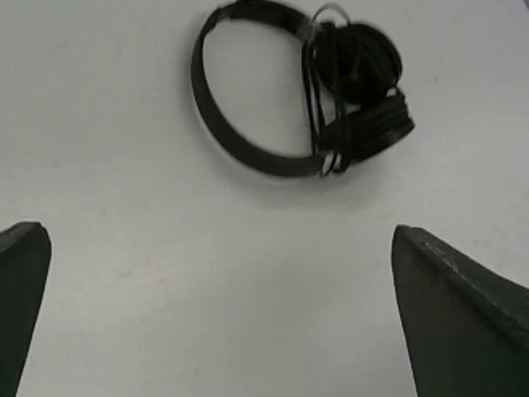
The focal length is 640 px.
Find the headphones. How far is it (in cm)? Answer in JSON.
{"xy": [350, 58], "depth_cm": 50.0}
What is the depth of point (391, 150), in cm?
55.2
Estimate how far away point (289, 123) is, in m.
0.519
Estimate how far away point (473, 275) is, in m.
0.108
